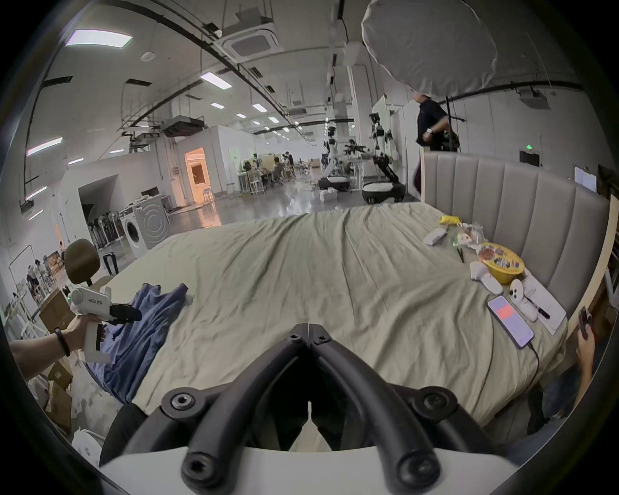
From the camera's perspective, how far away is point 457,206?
712 millimetres

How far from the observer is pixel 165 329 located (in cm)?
36.2

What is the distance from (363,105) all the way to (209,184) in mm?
6504

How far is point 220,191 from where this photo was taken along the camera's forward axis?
663.3 centimetres

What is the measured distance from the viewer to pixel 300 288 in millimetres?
490

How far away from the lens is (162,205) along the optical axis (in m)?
2.225

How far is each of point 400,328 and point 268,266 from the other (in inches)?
17.79

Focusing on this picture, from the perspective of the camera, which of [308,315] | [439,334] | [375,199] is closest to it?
[439,334]

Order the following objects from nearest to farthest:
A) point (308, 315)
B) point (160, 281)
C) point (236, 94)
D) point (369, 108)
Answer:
point (308, 315)
point (160, 281)
point (369, 108)
point (236, 94)

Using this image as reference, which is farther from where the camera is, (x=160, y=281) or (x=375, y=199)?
(x=375, y=199)

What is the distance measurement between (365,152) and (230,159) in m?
6.194

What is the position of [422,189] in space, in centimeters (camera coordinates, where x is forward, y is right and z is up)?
(104.5, 76.3, 39.1)

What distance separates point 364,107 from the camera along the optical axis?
15.090 ft

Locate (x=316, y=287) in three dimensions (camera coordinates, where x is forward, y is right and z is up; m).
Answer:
(0.488, 0.018, -0.107)

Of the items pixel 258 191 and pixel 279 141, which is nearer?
pixel 258 191

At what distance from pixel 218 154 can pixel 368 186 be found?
6214 mm

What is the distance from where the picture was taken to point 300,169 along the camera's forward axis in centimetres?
681.1

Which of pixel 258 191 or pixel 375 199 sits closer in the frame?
pixel 375 199

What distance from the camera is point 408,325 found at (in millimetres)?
327

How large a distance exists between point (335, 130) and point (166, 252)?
13.244 ft

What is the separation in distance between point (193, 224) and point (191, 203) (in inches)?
154.82

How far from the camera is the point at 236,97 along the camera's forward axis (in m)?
5.361

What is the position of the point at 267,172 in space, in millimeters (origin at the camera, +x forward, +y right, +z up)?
(6223, -1533, 2757)
